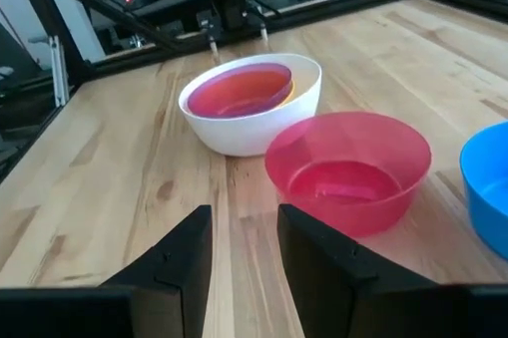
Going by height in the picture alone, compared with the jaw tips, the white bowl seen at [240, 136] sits higher.
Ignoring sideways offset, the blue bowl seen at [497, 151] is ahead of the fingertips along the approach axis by 4.9 inches.
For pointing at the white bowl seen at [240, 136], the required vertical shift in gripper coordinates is down.
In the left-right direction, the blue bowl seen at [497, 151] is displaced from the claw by 7.5 inches to the right.
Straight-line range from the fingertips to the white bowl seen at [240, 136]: 8.3 inches.
